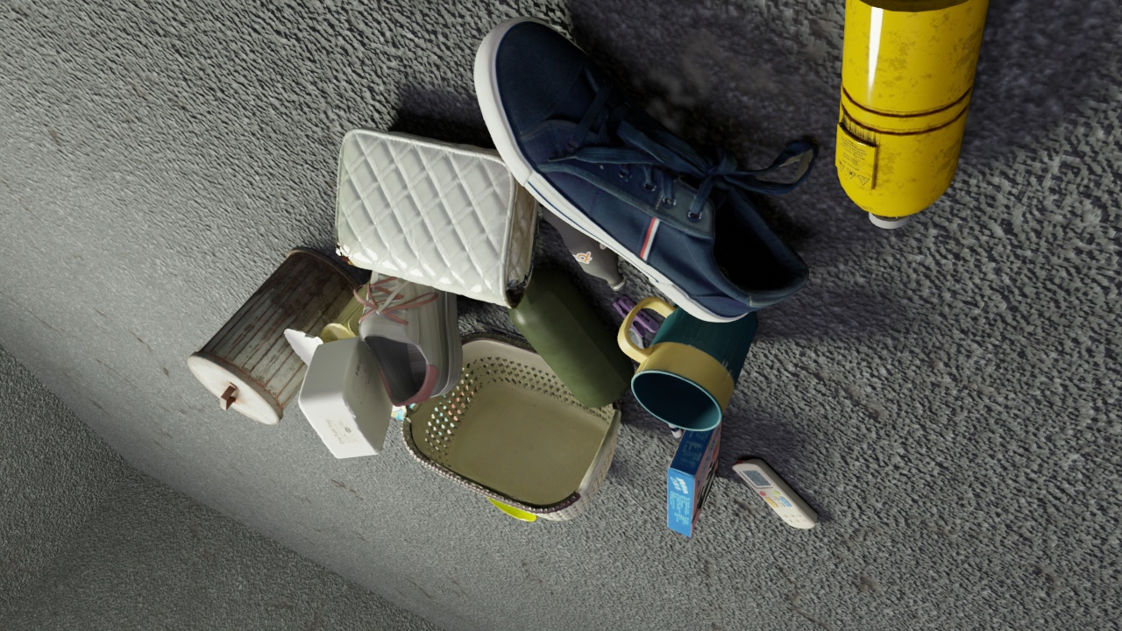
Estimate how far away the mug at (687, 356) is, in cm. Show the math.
Edge pixels: (617, 335), (755, 335)
Actual size parallel to the image plane ≈ 12.2 cm
Size in pixels = 755 - 617 = 138 px
Focal length ≈ 800 px
Depth = focal length × actual size / size in pixels = 800 × 12.2 / 138 = 70.7 cm
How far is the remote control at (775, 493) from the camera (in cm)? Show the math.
Edge pixels: (741, 458), (811, 528)
Actual size parallel to the image plane ≈ 11.4 cm
Size in pixels = √((811 - 741)² + (528 - 458)²) = 99 px
Depth = focal length × actual size / size in pixels = 800 × 11.4 / 99 = 92.1 cm
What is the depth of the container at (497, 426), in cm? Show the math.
Edge pixels: (410, 407), (589, 506)
Actual size parallel to the image plane ≈ 24.0 cm
Size in pixels = √((589 - 410)² + (506 - 407)²) = 205 px
Depth = focal length × actual size / size in pixels = 800 × 24.0 / 205 = 93.7 cm
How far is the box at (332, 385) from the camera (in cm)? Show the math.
Edge pixels: (317, 336), (341, 458)
Actual size parallel to the image plane ≈ 13.9 cm
Size in pixels = √((341 - 317)² + (458 - 336)²) = 124 px
Depth = focal length × actual size / size in pixels = 800 × 13.9 / 124 = 89.7 cm
